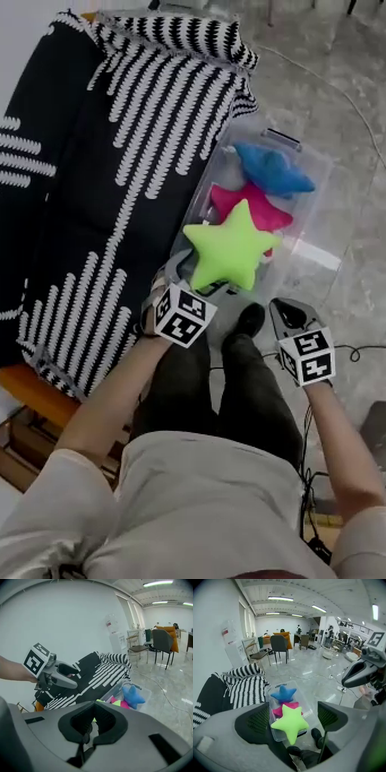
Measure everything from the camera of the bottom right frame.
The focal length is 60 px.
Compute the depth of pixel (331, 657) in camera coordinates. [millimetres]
approx. 1929 mm

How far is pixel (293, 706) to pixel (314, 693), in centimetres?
approx. 54.1 cm

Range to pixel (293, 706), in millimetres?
approx. 648 mm

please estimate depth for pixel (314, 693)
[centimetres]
approx. 97.3 cm

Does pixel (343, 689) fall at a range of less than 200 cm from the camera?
yes

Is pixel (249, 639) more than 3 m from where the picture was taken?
no

